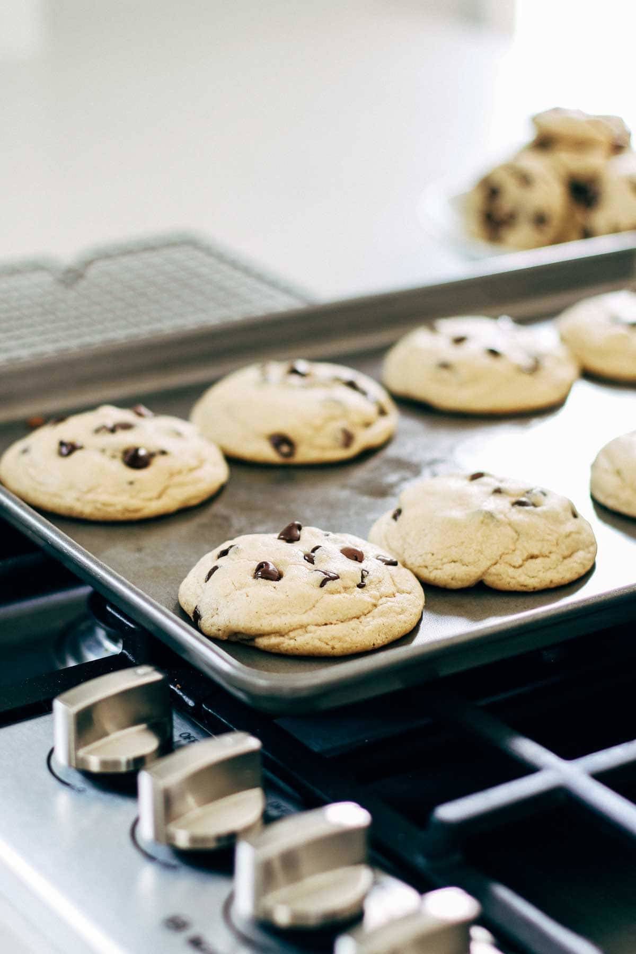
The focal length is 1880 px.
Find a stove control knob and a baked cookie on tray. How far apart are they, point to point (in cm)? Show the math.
Stove control knob: pixel (305, 868), depth ≈ 55.0 cm
Baked cookie on tray: pixel (301, 592), depth ≈ 73.4 cm
Offset in the image plane ≈ 6.9 cm
Depth offset = 73.4 - 55.0 = 18.4 cm
Straight-line distance = sqrt(offset in the image plane^2 + depth offset^2) = sqrt(6.9^2 + 18.4^2) = 19.7 cm
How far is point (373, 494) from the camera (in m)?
0.894
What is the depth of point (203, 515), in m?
0.869
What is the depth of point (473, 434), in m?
0.972
